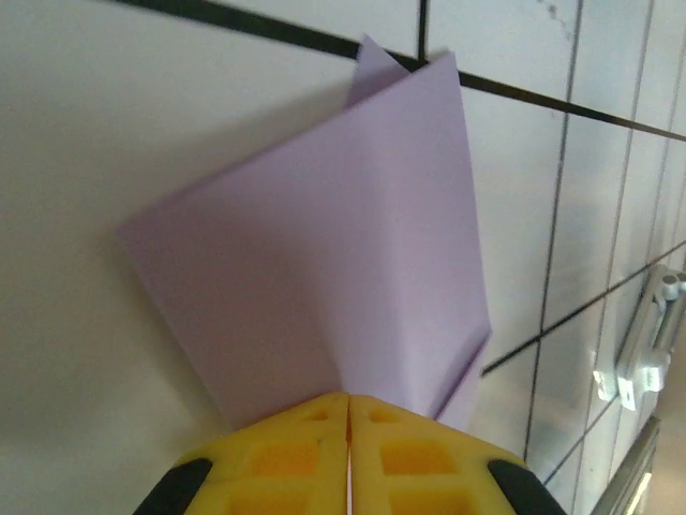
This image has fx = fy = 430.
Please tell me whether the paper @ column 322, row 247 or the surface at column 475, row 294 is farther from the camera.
The surface at column 475, row 294 is more distant.
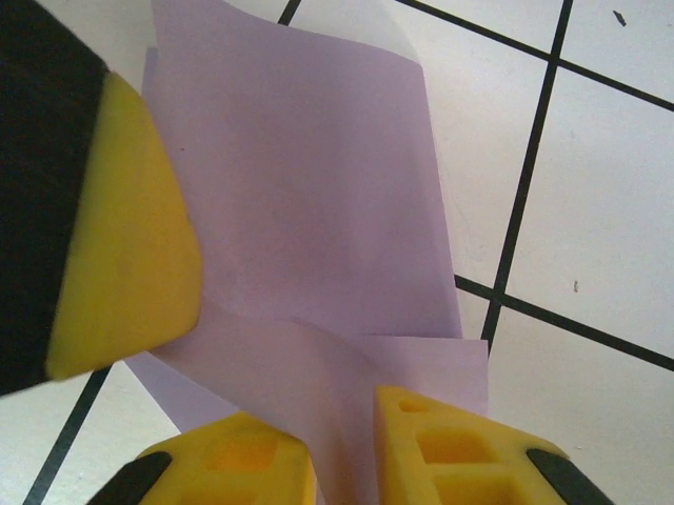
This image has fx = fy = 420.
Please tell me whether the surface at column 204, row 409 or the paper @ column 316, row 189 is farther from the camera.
The paper @ column 316, row 189 is more distant.
